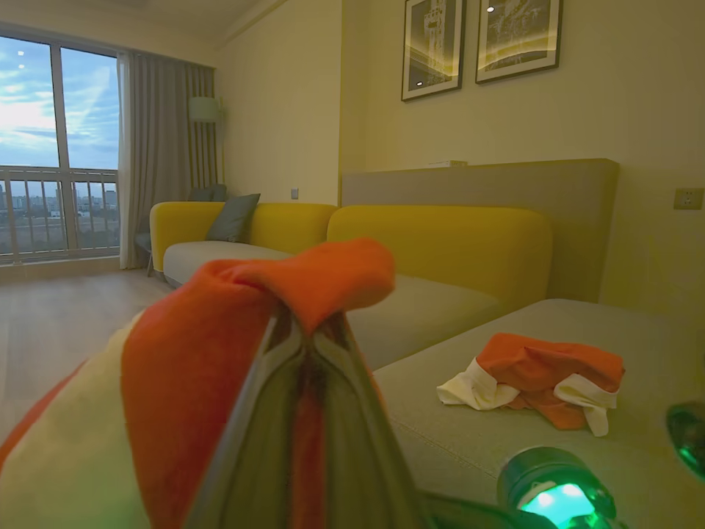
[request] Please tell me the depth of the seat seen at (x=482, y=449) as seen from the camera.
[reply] Somewhere near 0.53 metres.
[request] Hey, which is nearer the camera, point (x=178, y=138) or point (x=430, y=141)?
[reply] Pretty sure it's point (x=430, y=141).
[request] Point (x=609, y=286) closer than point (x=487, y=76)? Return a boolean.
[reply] True
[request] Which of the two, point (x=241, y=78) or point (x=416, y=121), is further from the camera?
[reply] Point (x=241, y=78) is the farther one.
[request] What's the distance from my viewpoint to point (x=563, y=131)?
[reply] Its depth is about 1.84 metres.
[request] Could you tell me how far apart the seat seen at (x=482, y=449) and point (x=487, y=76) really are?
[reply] It's about 2.13 metres.
